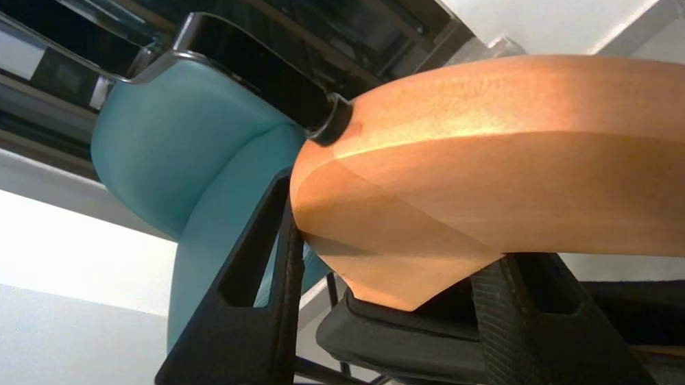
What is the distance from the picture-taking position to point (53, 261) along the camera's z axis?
4.156ft

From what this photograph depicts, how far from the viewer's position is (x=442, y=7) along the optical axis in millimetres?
1051

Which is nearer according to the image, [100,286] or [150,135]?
[150,135]

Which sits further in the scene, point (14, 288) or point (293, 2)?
point (14, 288)

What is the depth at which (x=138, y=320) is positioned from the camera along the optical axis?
147.6cm

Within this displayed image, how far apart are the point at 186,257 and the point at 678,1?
124.2 cm

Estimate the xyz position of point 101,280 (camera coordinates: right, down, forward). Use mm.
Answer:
(-742, 271, 1365)

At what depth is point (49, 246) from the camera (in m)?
1.222

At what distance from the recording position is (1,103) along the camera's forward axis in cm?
103.1

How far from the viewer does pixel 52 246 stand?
1.224m

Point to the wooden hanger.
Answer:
[544, 164]

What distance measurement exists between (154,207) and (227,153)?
24.0 centimetres

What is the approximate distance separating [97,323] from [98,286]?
11.8 centimetres

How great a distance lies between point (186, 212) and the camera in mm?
1028

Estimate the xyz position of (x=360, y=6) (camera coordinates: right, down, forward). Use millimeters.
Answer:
(41, -425, 1017)

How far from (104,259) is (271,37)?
2.665 ft

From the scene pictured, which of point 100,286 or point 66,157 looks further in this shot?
point 100,286

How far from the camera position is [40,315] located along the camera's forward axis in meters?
1.297
